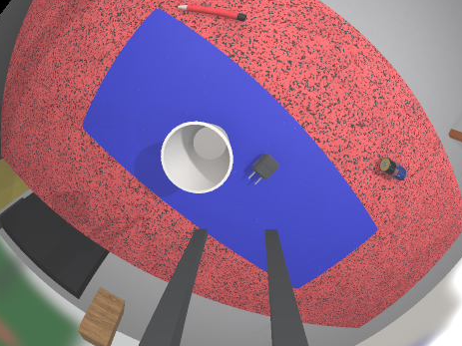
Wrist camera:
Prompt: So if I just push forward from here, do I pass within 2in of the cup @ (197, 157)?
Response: no

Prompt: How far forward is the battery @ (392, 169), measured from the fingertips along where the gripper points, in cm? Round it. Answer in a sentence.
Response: The remaining forward travel before the fingers are even with the battery @ (392, 169) is 16cm.

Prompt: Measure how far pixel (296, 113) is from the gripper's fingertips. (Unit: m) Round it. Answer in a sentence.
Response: Pixel (296, 113) sits 0.20m from the gripper's fingertips.

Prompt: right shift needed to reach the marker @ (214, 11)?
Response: no

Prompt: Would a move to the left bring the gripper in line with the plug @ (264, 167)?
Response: no

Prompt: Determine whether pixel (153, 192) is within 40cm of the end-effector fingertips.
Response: yes

